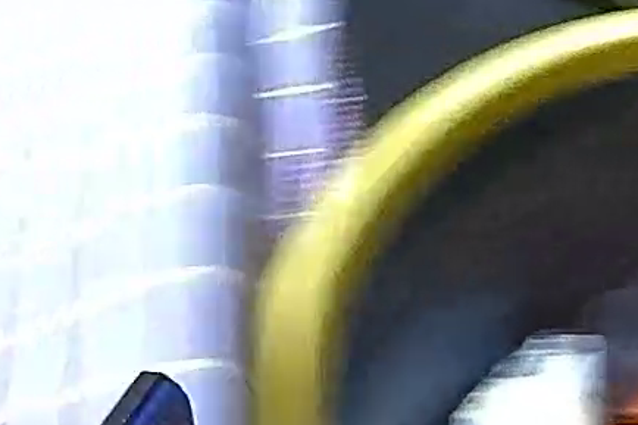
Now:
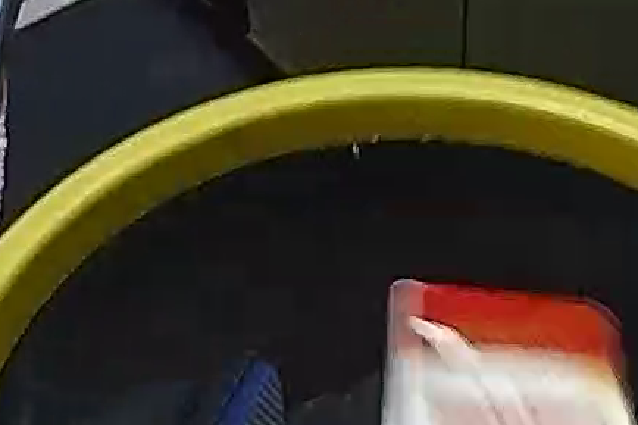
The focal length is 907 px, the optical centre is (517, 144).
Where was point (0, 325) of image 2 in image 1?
[354, 252]
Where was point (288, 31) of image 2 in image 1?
out of view
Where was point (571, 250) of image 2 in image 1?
out of view
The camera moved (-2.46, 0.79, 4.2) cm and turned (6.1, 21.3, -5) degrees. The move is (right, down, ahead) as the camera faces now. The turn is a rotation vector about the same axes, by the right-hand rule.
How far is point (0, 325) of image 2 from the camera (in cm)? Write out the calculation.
In image 1: (354, 252)
Lens distortion: too large to triangulate
Estimated depth: about 18.6 cm
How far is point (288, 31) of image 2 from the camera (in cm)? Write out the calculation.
In image 1: out of view, so can't triangulate
Estimated depth: about 108.7 cm
